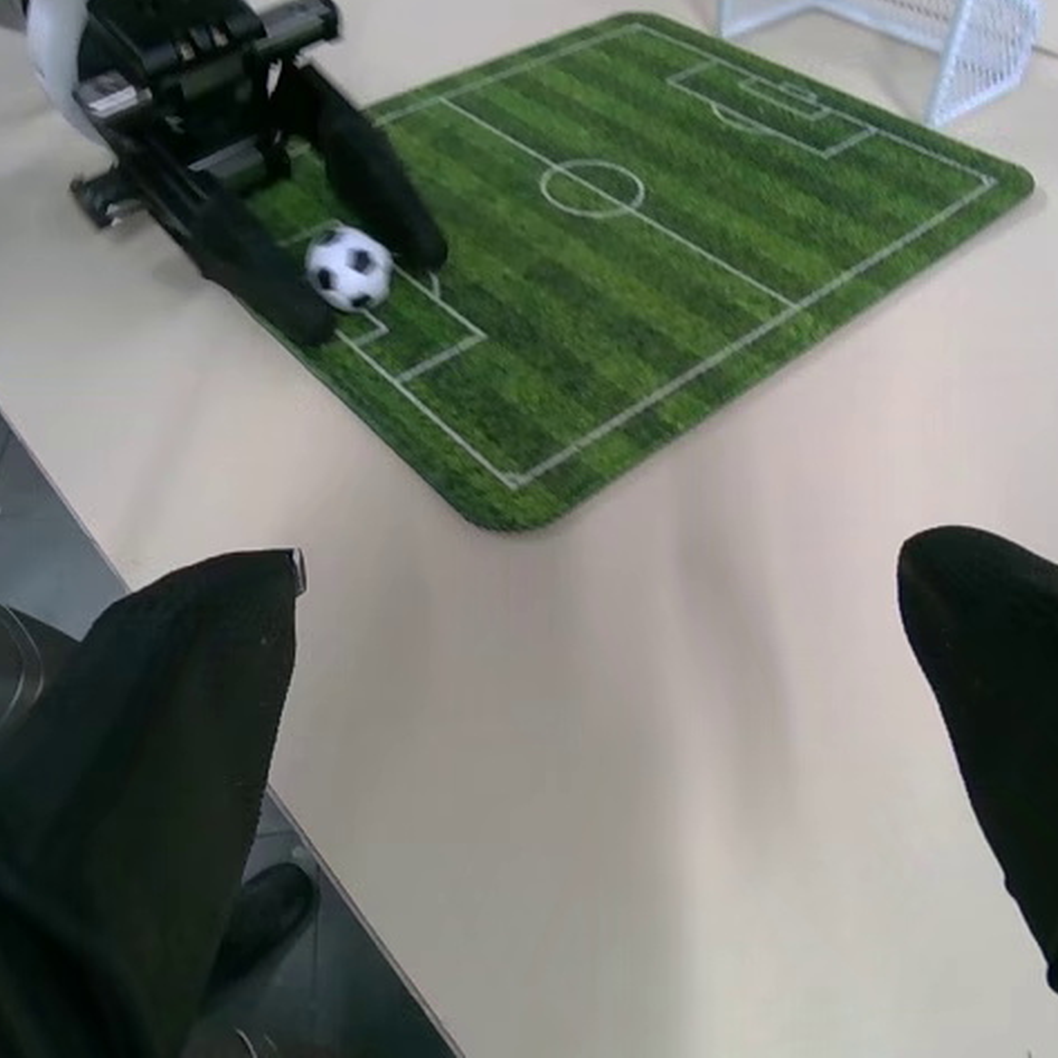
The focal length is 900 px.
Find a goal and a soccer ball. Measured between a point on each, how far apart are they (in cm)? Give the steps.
Goal: pixel (980, 27), depth ≈ 32.5 cm
Soccer ball: pixel (350, 265), depth ≈ 25.1 cm
Offset in the image plane ≈ 23.9 cm
Depth offset = 32.5 - 25.1 = 7.4 cm
Total distance = √(offset in the image plane² + depth offset²) = √(23.9² + 7.4²) = 25.0 cm
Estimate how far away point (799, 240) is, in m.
0.286
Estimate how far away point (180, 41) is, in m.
0.251
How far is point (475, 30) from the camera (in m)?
0.399
